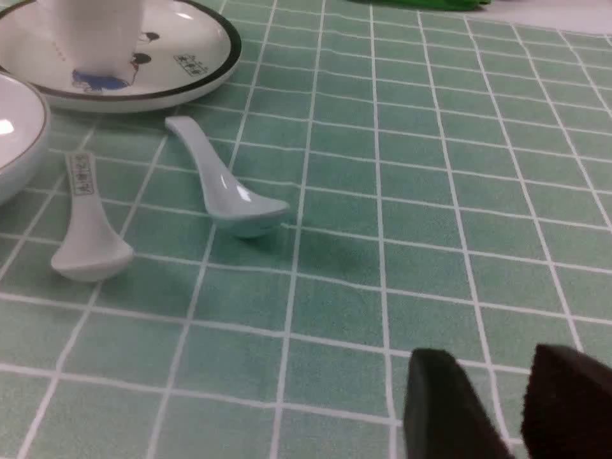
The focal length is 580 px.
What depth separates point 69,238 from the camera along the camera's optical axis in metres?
0.296

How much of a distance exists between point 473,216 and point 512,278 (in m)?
0.053

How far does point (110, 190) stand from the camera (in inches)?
13.39

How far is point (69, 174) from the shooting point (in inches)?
13.10

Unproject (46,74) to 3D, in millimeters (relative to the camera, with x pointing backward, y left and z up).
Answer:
(-415, 187, 112)

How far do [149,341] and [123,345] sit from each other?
1.1cm

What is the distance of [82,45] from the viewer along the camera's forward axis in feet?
1.304

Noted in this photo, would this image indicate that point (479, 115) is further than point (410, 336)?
Yes

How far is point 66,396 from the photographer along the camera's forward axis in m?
0.239

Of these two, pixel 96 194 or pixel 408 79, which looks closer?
pixel 96 194

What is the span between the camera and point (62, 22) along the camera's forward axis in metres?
0.386

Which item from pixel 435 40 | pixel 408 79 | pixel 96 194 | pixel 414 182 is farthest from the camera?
pixel 435 40

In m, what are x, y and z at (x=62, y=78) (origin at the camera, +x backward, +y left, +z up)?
(-0.414, 0.176, 0.109)

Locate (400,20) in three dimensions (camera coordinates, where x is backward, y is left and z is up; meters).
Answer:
(-0.581, -0.093, 0.207)

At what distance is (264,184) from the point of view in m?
0.362

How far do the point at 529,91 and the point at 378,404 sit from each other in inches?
13.66

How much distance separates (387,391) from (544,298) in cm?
11.4

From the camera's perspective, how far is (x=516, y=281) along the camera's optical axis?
325 millimetres

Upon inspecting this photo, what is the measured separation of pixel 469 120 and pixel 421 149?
0.063m

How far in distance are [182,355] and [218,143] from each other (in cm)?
17.4

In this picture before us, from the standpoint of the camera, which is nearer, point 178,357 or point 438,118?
point 178,357

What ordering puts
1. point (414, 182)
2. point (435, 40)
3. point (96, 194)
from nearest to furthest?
1. point (96, 194)
2. point (414, 182)
3. point (435, 40)

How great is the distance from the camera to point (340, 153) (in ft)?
1.307
